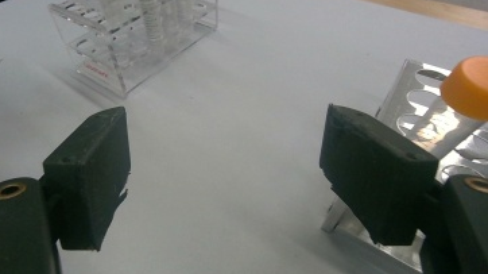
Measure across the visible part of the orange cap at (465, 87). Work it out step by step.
Real size ≈ 1.9 cm
Edges: (465, 60), (465, 115)
Size in pixels = 115 - 60 = 55 px
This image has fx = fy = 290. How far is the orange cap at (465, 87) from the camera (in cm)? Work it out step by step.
Distance = focal length × real size / size in pixels = 290 × 1.9 / 55 = 10.0 cm
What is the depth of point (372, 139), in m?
0.077
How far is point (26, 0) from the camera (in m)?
0.445
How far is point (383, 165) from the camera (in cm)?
7.4
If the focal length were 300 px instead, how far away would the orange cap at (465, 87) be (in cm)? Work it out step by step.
Distance = focal length × real size / size in pixels = 300 × 1.9 / 55 = 10.4 cm
